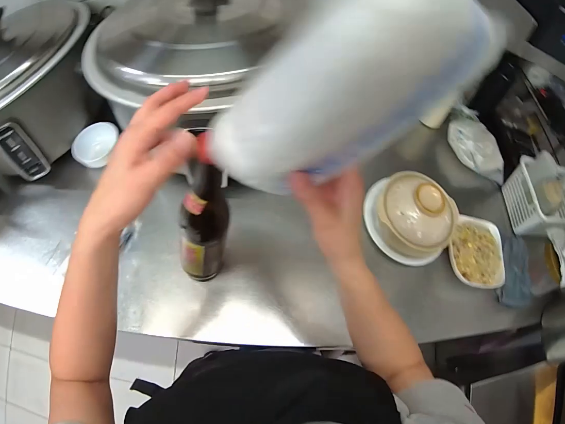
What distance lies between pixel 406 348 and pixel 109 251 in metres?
0.342

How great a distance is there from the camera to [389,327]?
0.335m

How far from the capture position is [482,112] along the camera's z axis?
0.797 metres

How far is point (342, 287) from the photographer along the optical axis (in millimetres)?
326

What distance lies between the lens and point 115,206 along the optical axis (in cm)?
21.0

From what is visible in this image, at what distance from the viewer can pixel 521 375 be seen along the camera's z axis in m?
0.445

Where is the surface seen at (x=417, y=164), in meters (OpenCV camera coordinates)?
(0.374, -0.130, 0.814)

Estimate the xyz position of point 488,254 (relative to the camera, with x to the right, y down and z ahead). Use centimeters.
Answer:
(41.5, 8.2, 53.3)

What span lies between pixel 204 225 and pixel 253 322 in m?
0.388

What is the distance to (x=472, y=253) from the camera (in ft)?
1.735

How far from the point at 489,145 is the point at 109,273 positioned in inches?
32.00

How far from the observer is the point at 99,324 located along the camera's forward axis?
0.245m

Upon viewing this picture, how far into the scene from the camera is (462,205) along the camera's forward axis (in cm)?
72.9

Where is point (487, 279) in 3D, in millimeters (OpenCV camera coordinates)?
(415, 130, 530)

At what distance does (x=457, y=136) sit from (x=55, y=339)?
85.9 cm

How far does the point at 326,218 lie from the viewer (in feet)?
0.950
